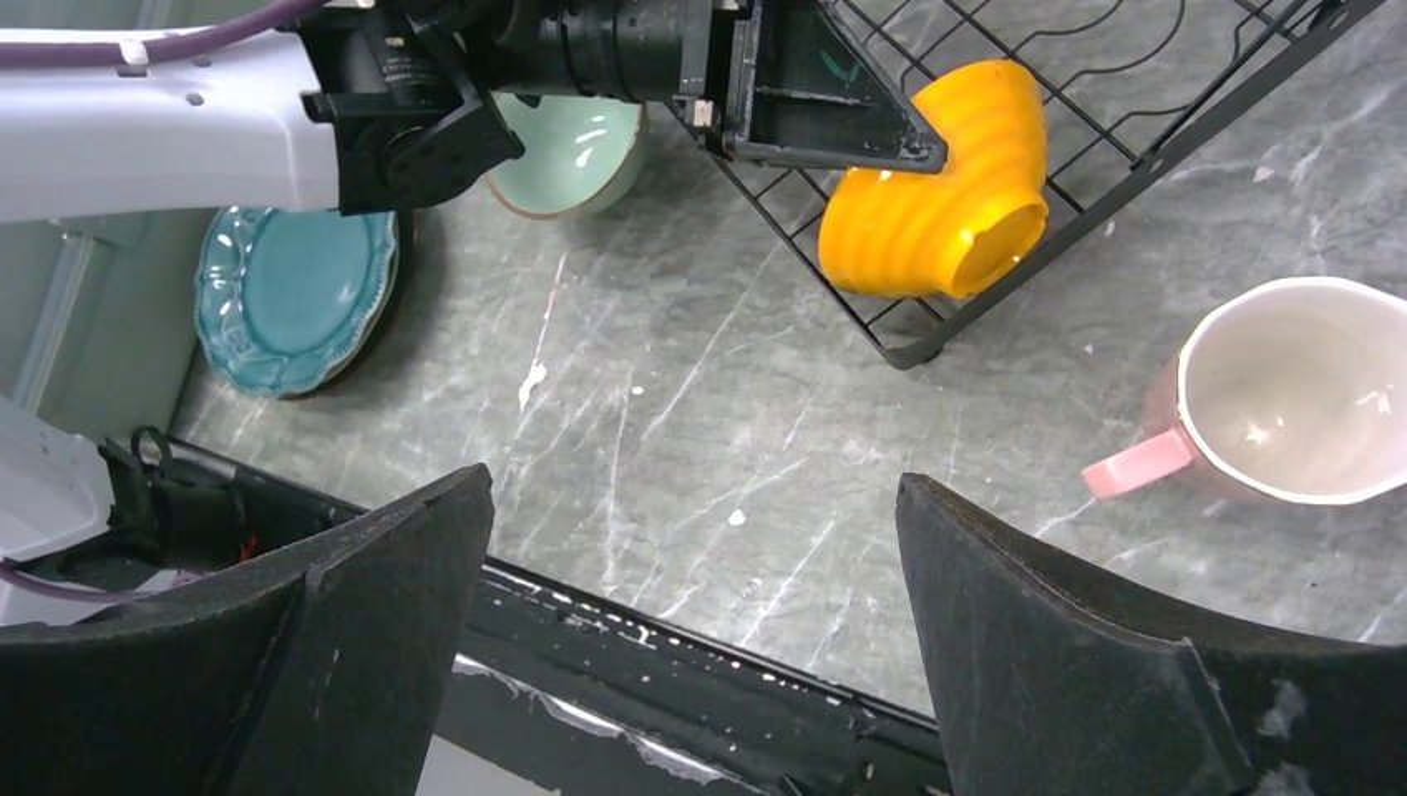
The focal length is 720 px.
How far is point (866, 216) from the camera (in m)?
0.31
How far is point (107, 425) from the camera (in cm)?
57.1
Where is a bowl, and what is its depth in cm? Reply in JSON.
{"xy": [938, 199], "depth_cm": 29.8}
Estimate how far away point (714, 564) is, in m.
0.44
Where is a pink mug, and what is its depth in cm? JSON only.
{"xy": [1278, 390], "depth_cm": 33.5}
